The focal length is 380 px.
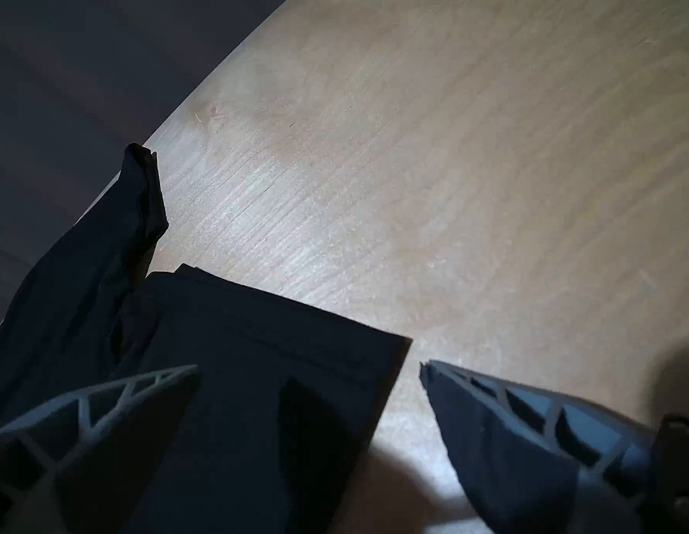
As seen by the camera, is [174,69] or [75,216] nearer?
[174,69]

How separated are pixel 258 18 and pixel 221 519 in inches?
38.40

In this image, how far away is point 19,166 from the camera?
800mm

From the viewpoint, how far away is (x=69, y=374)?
0.23 meters

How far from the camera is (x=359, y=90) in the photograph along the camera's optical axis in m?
0.21

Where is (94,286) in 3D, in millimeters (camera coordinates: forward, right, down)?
(266, -190, 15)

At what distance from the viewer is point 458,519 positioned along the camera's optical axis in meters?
0.10

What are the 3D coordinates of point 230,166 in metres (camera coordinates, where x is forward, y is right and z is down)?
(0.257, -0.079, -0.070)

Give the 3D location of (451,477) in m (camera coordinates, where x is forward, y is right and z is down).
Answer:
(0.102, 0.030, 0.059)

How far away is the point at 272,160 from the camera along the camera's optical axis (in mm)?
231

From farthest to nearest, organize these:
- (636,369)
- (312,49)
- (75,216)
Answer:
(75,216), (312,49), (636,369)

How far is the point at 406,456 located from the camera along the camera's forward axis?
0.11 m

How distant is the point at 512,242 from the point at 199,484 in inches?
5.88

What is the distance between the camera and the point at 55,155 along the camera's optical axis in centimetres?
82.7

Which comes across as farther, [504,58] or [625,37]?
[504,58]

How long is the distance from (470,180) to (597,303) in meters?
0.07

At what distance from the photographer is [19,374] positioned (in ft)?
0.95

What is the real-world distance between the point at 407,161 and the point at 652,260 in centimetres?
10.1

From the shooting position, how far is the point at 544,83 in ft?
0.48

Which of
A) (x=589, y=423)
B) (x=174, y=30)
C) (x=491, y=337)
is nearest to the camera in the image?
(x=589, y=423)

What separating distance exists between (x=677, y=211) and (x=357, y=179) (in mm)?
124

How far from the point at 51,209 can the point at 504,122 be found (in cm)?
113.2

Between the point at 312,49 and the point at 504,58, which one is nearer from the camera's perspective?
the point at 504,58
